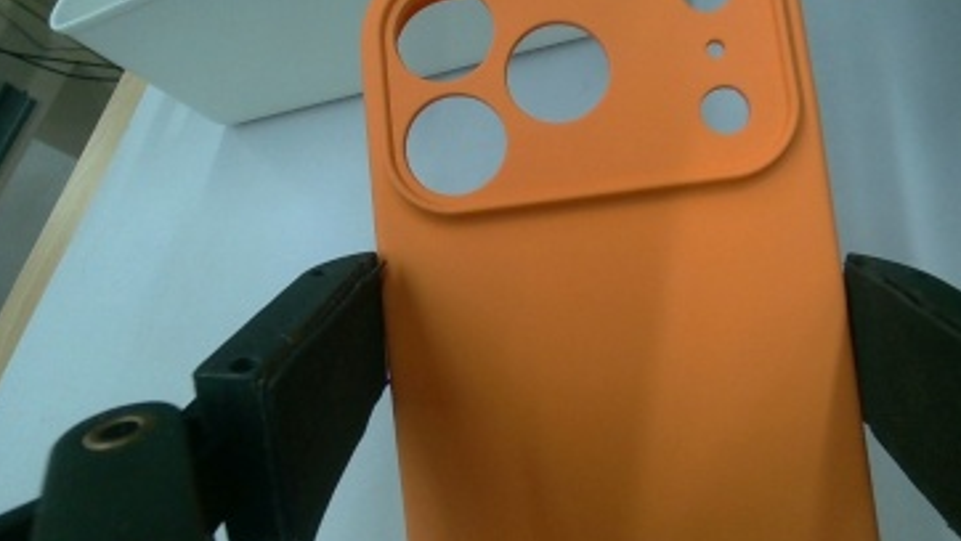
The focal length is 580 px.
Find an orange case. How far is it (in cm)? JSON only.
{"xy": [622, 377], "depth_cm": 8.4}
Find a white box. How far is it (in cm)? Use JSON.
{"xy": [234, 33], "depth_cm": 27.1}
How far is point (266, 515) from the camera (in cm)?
6.3
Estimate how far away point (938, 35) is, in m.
0.198
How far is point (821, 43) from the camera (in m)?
0.215
